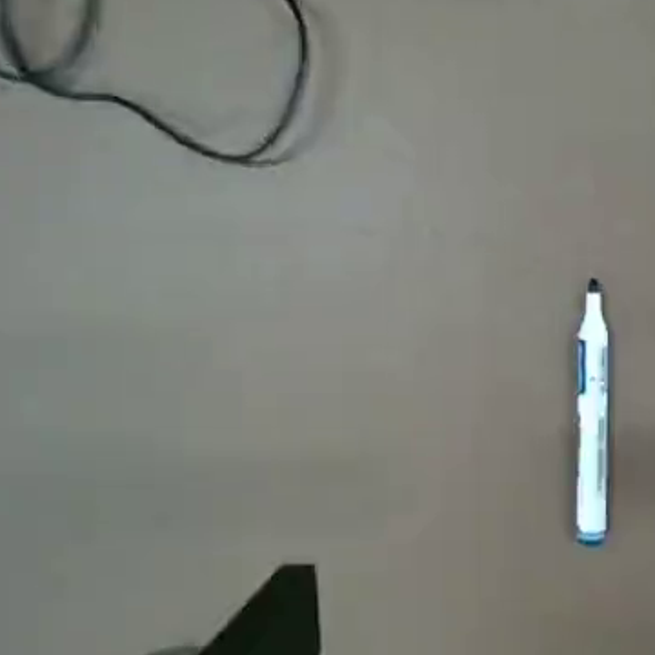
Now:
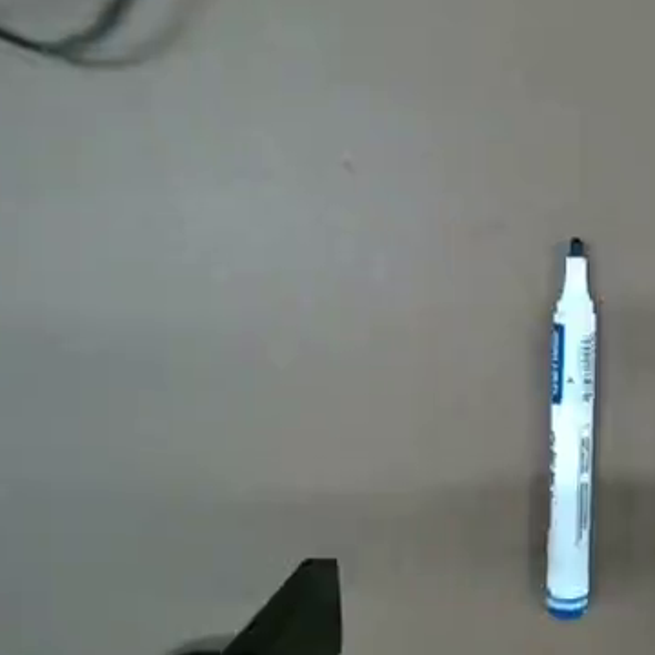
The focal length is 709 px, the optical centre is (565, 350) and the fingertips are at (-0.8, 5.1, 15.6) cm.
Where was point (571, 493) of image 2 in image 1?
[592, 458]
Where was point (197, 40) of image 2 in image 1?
[327, 146]
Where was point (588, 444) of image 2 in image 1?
[604, 421]
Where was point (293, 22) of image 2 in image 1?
[395, 132]
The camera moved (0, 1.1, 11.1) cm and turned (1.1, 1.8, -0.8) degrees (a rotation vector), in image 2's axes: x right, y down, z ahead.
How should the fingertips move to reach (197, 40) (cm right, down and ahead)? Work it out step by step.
Same point in image 1: (327, 146)
Lens distortion: small
With the camera's turn undone = (327, 146) rotated by (-1.1, -1.8, 0.8) degrees = (306, 155)
Shift in y = 155 - 40 = 115 px
Pixels from centre = 155 - 350 = -195 px
Depth = (focal length · move down - pixels from centre · move ahead) / shift = (709 · 1.1 - (-195) · 11.1) / 115 = (779.9 - (-2164.5)) / 115 = 2944.4 / 115 = 25.6 cm
Right of the camera ≈ -13.5 cm
Down from the camera ≈ -11.3 cm
Offset = (right, down, depth) - fingertips = (-13.5, -11.3, 25.6) - (-0.8, 5.1, 15.6) = (-12.7, -16.4, 10.0) cm
Between the fingers? no
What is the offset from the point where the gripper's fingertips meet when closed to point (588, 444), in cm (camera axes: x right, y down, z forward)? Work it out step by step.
Same point in image 1: (604, 421)
Lens distortion: small
With the camera's turn undone = (604, 421) rotated by (-1.1, -1.8, 0.8) degrees = (581, 435)
Shift in y = 435 - 444 = -9 px, too small to triangulate
Depth ≈ 25.8 cm
Right of the camera = (x - centre x) · depth / focal length = (588 - 565) · 25.8 / 709 = 0.8 cm
Down from the camera = (y - centre y) · depth / focal length = (444 - 350) · 25.8 / 709 = 3.4 cm
Offset = (right, down, depth) - fingertips = (0.8, 3.4, 25.8) - (-0.8, 5.1, 15.6) = (1.6, -1.7, 10.2) cm
Between the fingers? no
